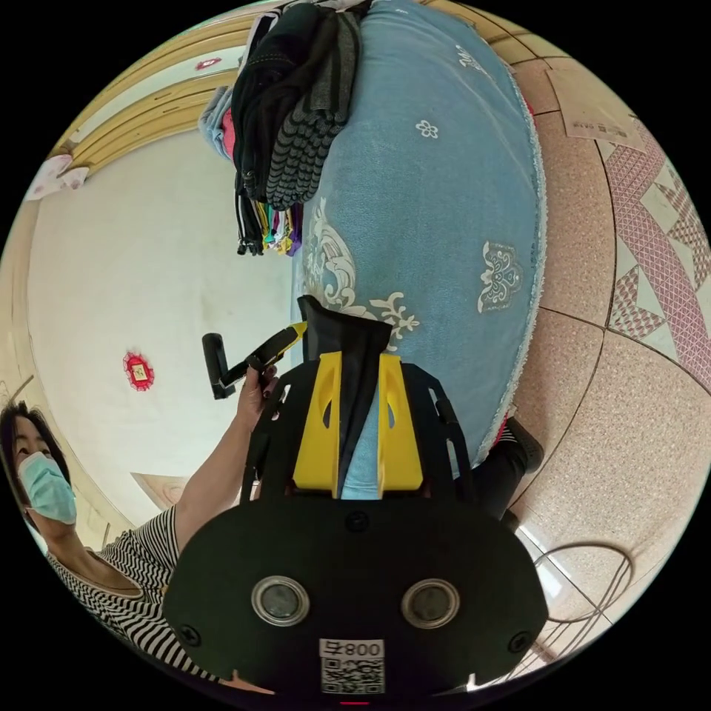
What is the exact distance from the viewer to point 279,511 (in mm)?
45

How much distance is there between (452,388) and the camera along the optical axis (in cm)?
26.5

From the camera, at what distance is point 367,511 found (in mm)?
46

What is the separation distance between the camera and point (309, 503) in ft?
0.156

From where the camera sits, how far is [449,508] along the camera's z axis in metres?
0.046

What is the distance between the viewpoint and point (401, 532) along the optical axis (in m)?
0.041

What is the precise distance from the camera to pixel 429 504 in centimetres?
4.7
